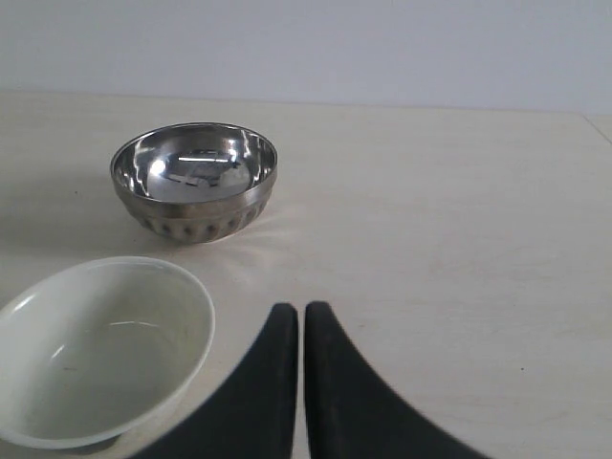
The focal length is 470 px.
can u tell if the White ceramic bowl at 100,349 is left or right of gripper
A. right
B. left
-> B
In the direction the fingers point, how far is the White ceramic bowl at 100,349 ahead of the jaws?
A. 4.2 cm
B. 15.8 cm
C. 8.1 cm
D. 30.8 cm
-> B
